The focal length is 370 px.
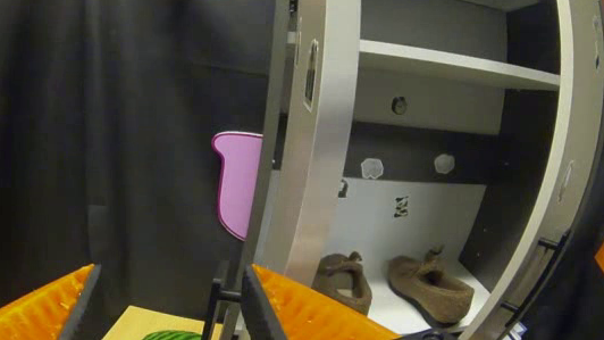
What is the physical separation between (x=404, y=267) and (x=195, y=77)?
563 millimetres

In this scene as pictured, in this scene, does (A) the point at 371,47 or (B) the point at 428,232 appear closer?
(A) the point at 371,47

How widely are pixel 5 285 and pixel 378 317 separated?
0.590 m

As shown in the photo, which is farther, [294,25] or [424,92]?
[424,92]

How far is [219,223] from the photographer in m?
0.766

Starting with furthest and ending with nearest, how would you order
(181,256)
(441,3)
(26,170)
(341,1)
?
(181,256) > (441,3) > (26,170) > (341,1)

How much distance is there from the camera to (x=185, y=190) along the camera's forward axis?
0.731 meters

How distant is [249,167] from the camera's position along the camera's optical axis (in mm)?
709

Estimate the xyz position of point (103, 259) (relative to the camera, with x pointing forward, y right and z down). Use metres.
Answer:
(0.735, -0.436, 0.257)

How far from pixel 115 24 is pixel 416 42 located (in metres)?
0.595

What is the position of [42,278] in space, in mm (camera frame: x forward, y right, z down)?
(526, -450, 256)

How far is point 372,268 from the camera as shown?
717 mm

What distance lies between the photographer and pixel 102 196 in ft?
2.260

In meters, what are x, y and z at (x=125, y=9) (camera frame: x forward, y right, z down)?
(0.588, -0.335, -0.361)

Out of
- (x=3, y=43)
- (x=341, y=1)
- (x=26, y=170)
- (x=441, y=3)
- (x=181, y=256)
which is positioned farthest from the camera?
(x=181, y=256)

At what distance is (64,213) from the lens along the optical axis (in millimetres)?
588

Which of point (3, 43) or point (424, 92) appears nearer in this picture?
point (3, 43)

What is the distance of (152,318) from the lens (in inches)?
32.58

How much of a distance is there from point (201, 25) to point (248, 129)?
247mm

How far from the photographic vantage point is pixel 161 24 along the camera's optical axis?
610 mm

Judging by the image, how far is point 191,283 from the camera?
821 millimetres

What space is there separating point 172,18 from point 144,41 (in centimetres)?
7.6

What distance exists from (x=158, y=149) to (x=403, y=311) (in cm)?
58.5
